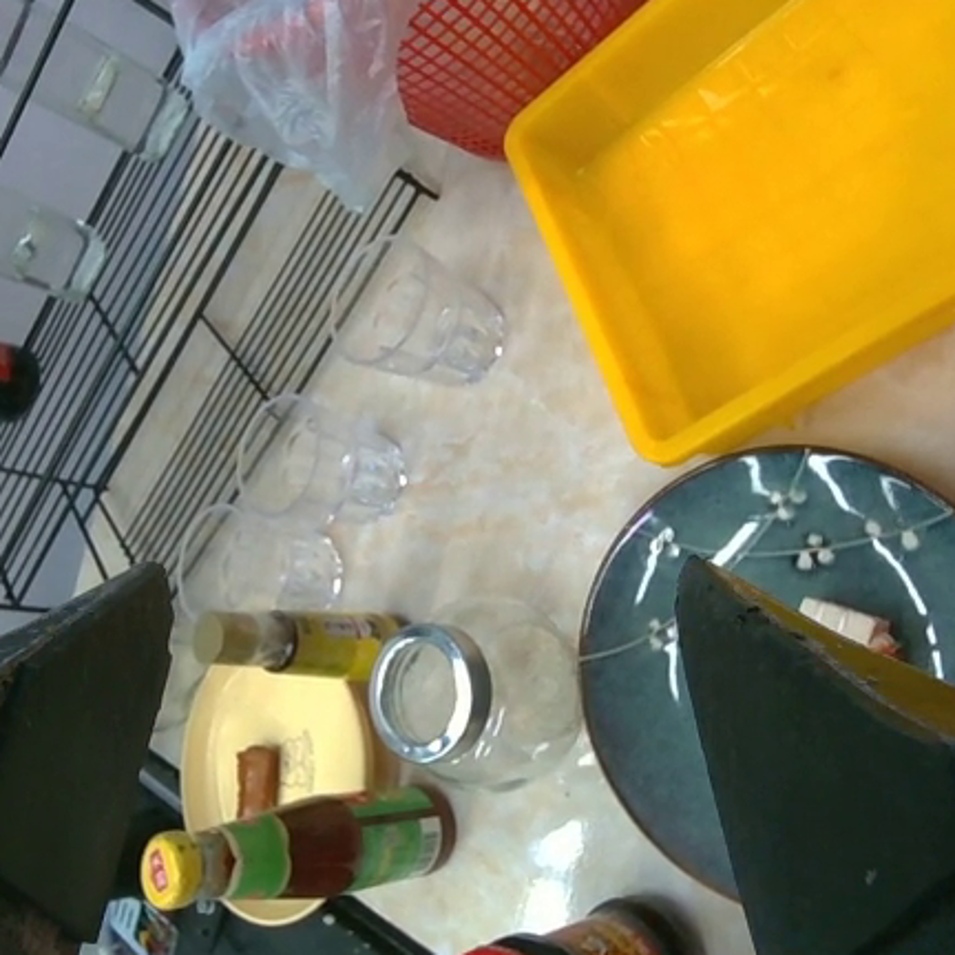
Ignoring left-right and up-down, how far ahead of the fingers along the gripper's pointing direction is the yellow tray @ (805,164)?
34.3cm
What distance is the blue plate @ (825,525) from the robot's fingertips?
32.1cm
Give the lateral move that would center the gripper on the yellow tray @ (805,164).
19.9cm right
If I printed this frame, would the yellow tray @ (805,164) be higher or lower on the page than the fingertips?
higher
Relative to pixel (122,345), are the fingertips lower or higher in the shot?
lower
